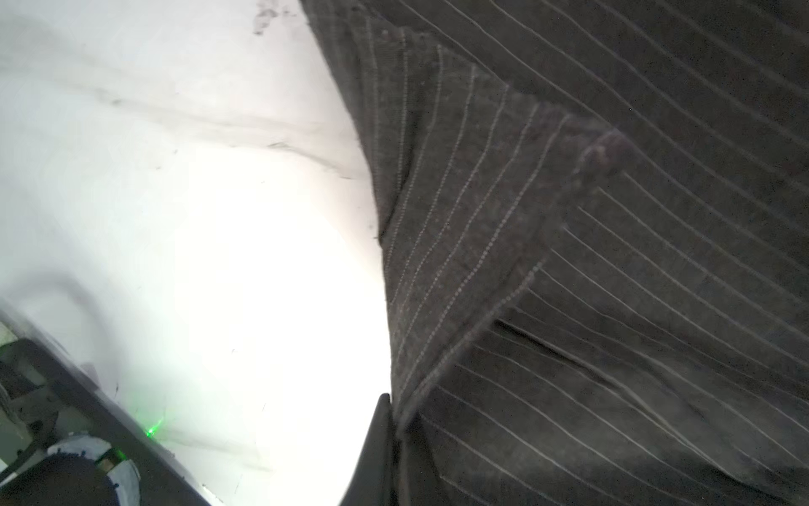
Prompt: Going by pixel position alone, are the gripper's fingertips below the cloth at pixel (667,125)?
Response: Yes.

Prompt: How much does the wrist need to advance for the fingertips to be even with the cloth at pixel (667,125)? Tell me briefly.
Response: About 8.3 centimeters, forward only.

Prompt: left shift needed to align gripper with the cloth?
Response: No.

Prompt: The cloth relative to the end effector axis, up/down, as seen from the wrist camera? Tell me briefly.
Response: 7.7 centimeters up relative to the gripper axis.

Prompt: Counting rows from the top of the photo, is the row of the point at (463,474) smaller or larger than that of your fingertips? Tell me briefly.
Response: The row number is larger for the point at (463,474).

